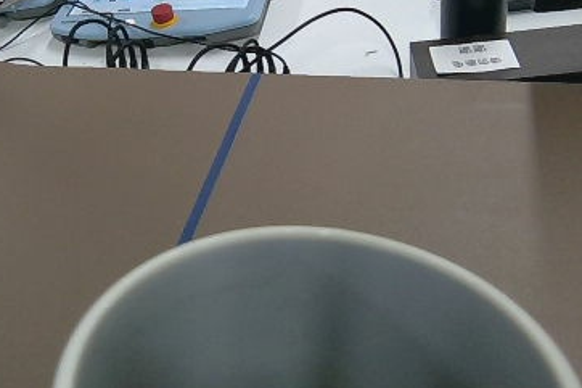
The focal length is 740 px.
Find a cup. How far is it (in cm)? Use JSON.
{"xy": [275, 350], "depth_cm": 16.4}
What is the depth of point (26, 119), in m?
0.733
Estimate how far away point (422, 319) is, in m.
0.150
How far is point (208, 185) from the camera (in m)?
0.618
